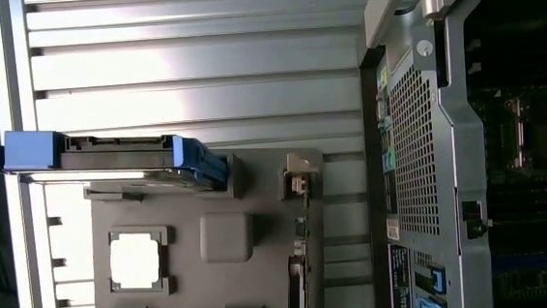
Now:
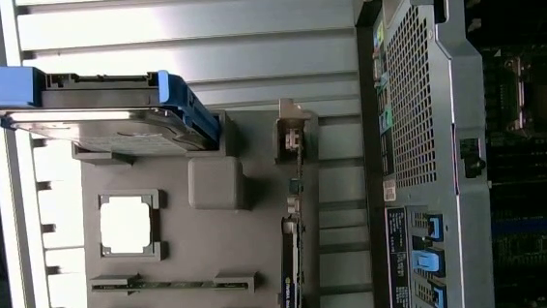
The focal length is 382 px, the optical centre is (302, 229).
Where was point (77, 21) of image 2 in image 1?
[89, 62]
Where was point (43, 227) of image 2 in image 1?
[53, 261]
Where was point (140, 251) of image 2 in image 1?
[149, 286]
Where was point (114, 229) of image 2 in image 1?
[124, 266]
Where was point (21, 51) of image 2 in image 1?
[34, 91]
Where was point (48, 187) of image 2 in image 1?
[59, 222]
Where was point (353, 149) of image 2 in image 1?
[357, 186]
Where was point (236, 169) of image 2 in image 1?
[246, 222]
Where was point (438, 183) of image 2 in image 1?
[441, 238]
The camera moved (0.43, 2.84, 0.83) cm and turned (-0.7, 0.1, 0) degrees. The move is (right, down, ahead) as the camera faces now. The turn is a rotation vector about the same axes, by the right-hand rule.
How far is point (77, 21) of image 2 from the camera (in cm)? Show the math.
In image 1: (89, 62)
Lens distortion: small
Without the rotation = (89, 62) rotated by (0.7, -0.1, 0) degrees = (87, 56)
Disparity in y = 56 - 21 = 35 px
Pixels from centre = 56 - 229 = -173 px
Depth = (focal length × move down - pixels from centre × move ahead) / disparity = (382 × 2.84 - (-173) × 0.83) / 35 = (1084.88 - (-143.59)) / 35 = 1228.47 / 35 = 35.1 cm
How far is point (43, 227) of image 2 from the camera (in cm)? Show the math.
In image 1: (53, 261)
Lens distortion: small
Without the rotation = (53, 261) rotated by (0.7, -0.1, 0) degrees = (52, 256)
Disparity in y = 256 - 227 = 29 px
Pixels from centre = 256 - 229 = 27 px
Depth = (focal length × move down - pixels from centre × move ahead) / disparity = (382 × 2.84 - 27 × 0.83) / 29 = (1084.88 - 22.41) / 29 = 1062.47 / 29 = 36.6 cm
